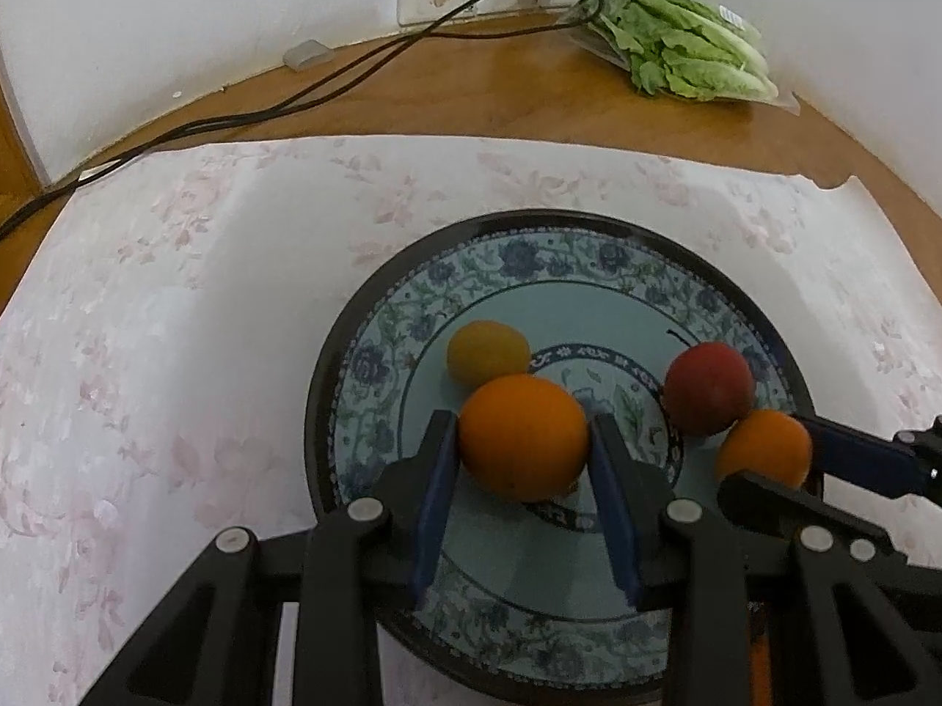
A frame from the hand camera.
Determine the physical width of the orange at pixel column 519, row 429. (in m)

About 0.033 m.

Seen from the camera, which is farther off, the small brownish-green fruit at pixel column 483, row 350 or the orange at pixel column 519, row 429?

The small brownish-green fruit.

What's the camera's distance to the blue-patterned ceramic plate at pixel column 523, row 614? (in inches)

About 4.1 in.

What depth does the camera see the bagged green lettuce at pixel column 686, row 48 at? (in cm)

About 32.7 cm.

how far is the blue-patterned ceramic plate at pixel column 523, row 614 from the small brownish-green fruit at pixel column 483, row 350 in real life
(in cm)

About 8.0 cm.

